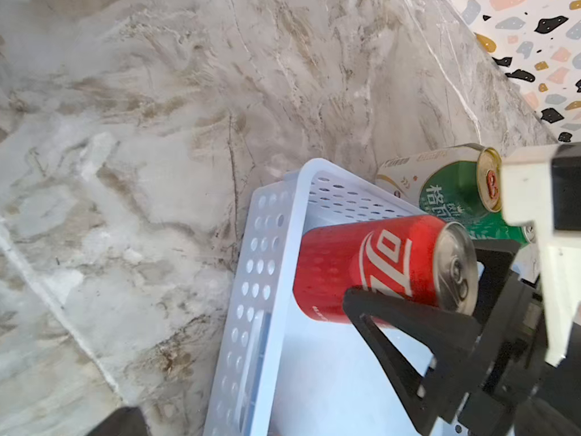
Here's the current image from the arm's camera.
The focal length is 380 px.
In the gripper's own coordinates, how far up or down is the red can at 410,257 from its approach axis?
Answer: 0.028 m down.
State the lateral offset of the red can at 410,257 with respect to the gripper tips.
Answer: 0.043 m to the right.
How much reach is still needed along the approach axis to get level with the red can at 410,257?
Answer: 0.110 m.
